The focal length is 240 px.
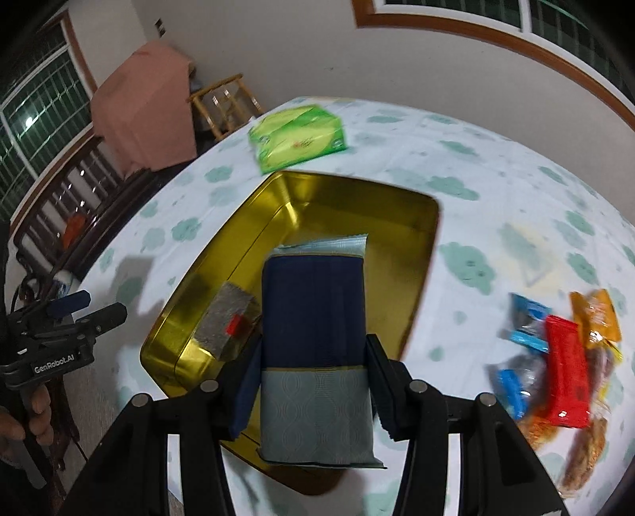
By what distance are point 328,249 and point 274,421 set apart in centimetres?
8.3

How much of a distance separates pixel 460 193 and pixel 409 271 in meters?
0.14

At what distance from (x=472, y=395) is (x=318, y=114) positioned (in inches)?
14.73

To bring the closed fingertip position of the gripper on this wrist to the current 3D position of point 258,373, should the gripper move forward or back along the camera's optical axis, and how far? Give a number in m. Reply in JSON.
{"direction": "back", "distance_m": 0.034}

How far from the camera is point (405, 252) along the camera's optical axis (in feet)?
0.71

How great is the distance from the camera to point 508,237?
0.663 feet

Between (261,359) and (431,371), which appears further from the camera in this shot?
(431,371)

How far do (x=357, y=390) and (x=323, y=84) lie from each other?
143.4 cm

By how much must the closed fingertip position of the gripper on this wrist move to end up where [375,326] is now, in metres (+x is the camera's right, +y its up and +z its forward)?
(0.049, -0.004, 0.057)

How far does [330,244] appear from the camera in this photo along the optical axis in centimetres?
12.3

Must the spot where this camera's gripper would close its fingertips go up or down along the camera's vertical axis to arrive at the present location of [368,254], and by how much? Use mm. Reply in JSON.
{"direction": "up", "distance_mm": 56}

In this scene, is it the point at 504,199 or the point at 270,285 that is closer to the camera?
the point at 270,285

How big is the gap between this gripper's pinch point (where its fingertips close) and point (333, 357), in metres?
0.04

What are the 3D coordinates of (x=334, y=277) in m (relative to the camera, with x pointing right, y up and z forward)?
(0.010, -0.001, 0.113)

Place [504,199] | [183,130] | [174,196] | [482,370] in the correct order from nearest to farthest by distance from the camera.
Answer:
[482,370] < [504,199] < [174,196] < [183,130]

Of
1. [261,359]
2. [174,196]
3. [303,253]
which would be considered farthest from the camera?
[174,196]

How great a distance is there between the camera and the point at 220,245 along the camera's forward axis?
212mm

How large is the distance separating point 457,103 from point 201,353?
47.92 inches

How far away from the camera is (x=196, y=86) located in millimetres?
1422

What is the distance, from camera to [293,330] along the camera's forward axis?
0.10 m

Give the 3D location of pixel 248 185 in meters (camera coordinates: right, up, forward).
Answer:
(-0.094, 0.128, 0.329)

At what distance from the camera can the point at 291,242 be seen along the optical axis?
9.77 inches

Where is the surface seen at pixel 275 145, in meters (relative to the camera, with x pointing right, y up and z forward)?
(-0.053, 0.180, 0.306)

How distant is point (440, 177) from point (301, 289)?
0.27 meters

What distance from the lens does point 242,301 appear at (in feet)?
0.62

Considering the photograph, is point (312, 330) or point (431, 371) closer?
point (312, 330)

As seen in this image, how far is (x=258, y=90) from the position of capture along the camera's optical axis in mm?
1270
